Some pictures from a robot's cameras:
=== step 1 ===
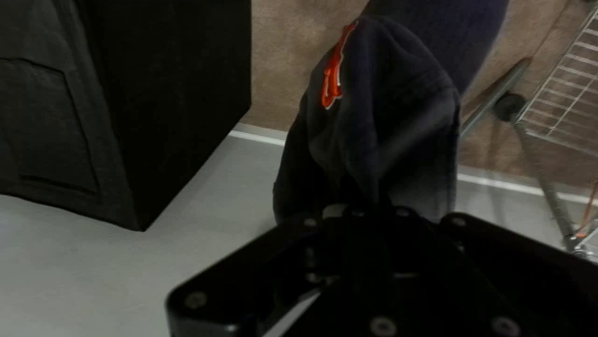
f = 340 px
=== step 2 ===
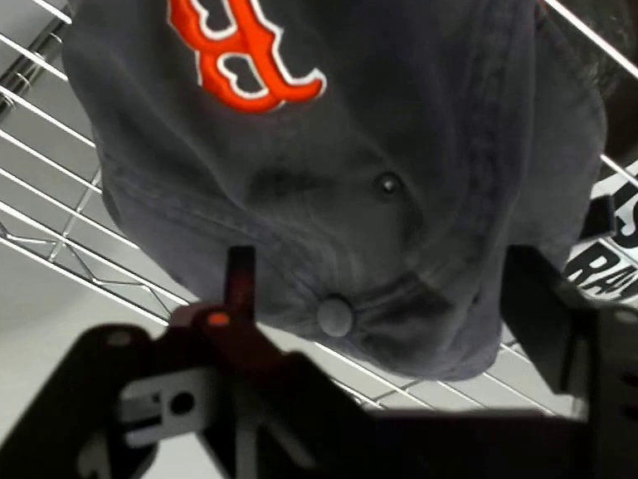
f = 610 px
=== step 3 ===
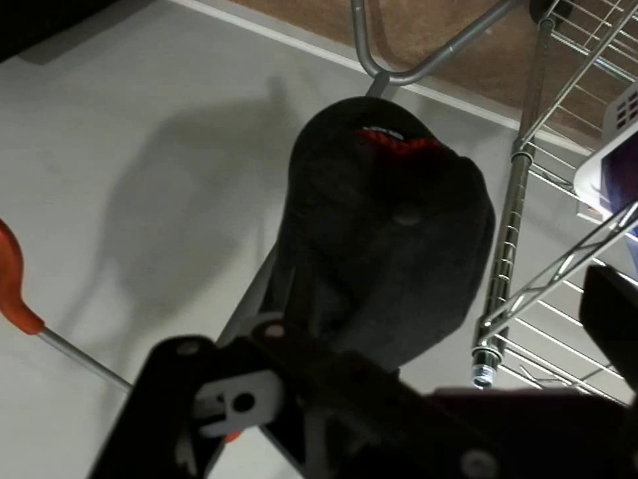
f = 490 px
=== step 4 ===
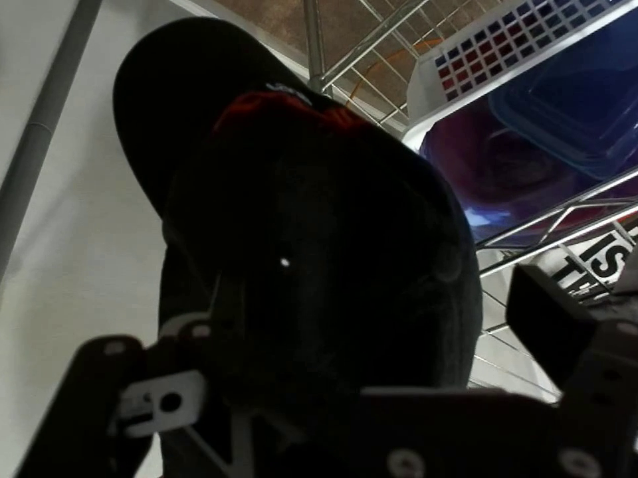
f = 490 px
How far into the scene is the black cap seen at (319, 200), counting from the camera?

18.2 cm

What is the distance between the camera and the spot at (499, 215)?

50.9 cm

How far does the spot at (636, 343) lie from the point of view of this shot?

11.5 cm

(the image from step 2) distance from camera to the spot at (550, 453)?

9.1 cm

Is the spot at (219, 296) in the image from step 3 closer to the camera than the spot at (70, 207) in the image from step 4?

nope

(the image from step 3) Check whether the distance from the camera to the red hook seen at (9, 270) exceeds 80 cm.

nope

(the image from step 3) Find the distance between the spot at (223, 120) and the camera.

107.9 cm

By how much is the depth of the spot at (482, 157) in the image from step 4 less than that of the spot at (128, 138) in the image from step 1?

20.8 cm

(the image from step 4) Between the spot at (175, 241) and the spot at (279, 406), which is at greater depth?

the spot at (175, 241)

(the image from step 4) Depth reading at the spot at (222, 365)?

9.9 cm

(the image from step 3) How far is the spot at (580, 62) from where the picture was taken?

97.3 cm

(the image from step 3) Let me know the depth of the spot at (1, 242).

36.1 cm

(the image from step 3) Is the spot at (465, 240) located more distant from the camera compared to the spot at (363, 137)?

nope

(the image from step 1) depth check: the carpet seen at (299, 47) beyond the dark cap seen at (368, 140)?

yep

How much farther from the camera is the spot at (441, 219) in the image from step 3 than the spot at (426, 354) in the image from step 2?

5.3 cm

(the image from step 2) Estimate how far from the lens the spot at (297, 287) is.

22.2 cm

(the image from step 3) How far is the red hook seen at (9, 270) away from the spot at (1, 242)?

2.2 cm

